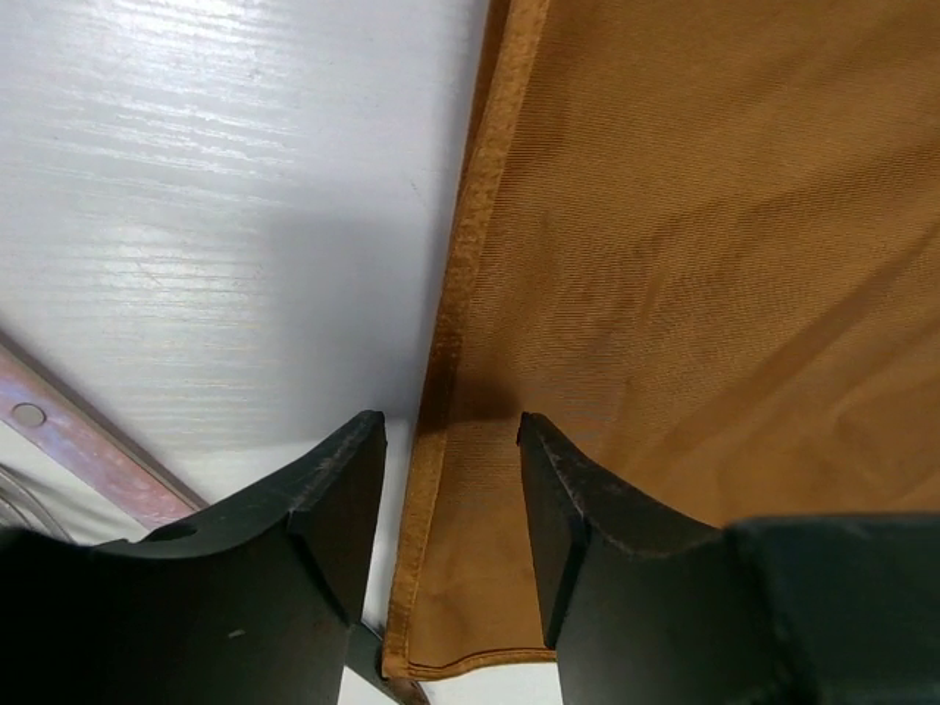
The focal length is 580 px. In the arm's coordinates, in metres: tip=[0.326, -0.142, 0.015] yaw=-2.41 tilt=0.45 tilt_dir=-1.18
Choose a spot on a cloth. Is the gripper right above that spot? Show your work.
Cloth: at (693, 270)
Where the gripper would land: (451, 422)
Offset right in the image ≈ 0.062 m
Offset up in the image ≈ 0.037 m
Image right, in the arm's axes = (cos(yaw), sin(yaw)) = (cos(-2.41), sin(-2.41)) = (-0.744, -0.668)
Image up, in the arm's axes = (-sin(yaw), cos(yaw)) = (0.668, -0.744)
Move = offset right × image right + offset up × image up = 0.062 × (-0.744, -0.668) + 0.037 × (0.668, -0.744) = (-0.021, -0.069) m
Goal = tip + move = (0.326, -0.142) + (-0.021, -0.069) = (0.305, -0.211) m
Distance to move = √((-0.021)² + (-0.069)²) = 0.072 m
Lined up (within 0.02 m)? 0.072 ≥ 0.02, so no
